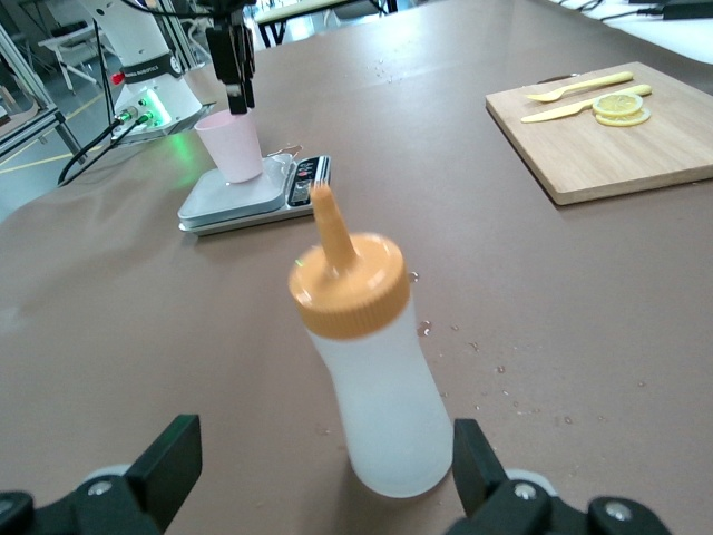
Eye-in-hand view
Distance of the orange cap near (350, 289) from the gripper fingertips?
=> Approx. 5.4 cm
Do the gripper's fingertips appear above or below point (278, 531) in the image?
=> Above
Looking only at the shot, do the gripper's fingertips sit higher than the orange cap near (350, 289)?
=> No
